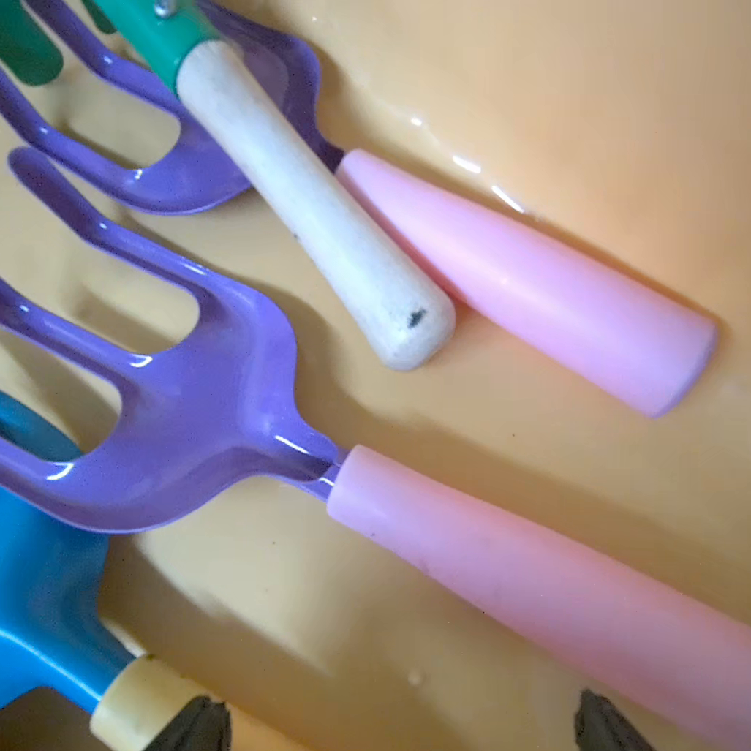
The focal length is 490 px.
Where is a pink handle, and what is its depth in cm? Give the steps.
Position in the image: (619, 626)
Opposite edges: (538, 643), (586, 547)
Apparent size = √((586 − 538)² + (643 − 547)²) = 107 px
True size ≈ 2.3 cm
Depth = focal length × true size / apparent size = 490 × 2.3 / 107 = 10.5 cm
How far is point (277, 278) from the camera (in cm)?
14.4
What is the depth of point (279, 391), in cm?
12.6
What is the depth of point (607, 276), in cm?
11.7
